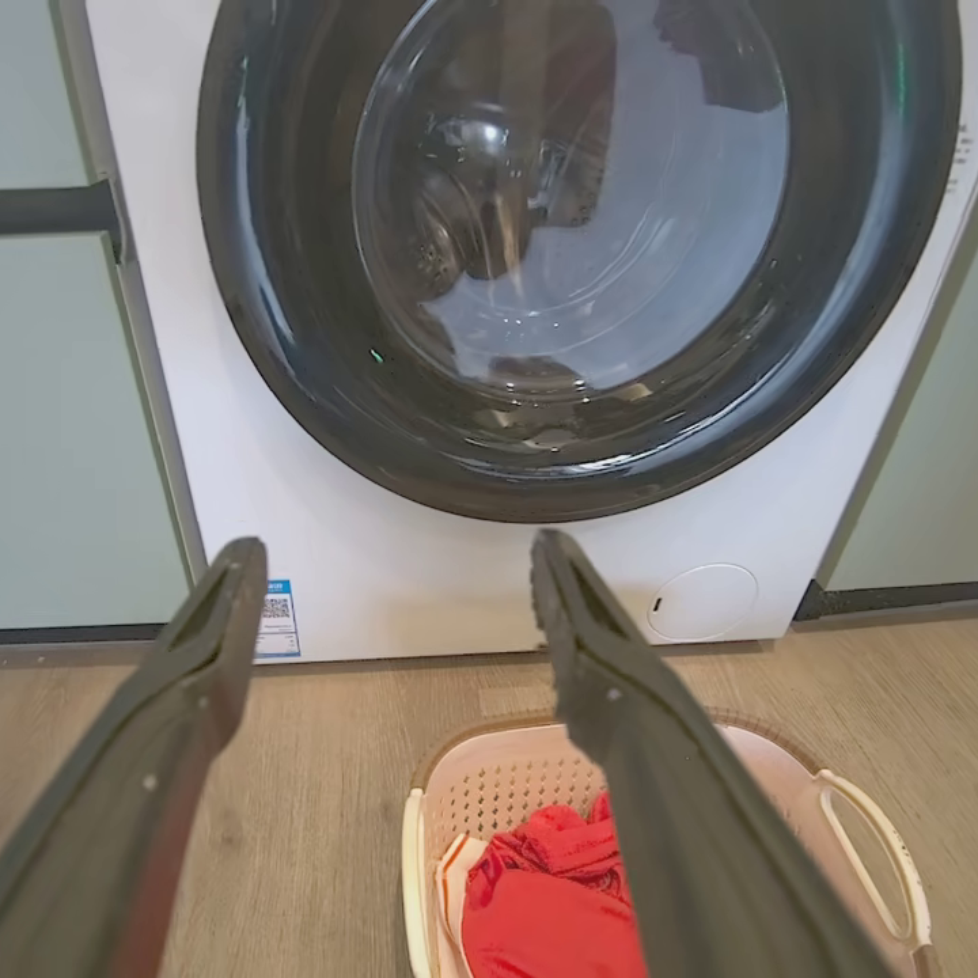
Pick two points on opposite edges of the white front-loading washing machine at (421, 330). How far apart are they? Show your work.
True span ≈ 59.3 cm
Opposite edges: (152, 330), (920, 330)
Span in pixels = 920 - 152 = 768 px
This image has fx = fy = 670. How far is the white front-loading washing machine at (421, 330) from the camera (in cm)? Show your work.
Distance = focal length × true span / span in pixels = 670 × 59.3 / 768 = 51.7 cm
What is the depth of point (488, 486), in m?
0.53
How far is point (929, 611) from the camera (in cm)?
79.3
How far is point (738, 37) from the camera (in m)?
0.40
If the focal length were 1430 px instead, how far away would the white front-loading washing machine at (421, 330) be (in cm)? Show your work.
Distance = focal length × true span / span in pixels = 1430 × 59.3 / 768 = 110.4 cm
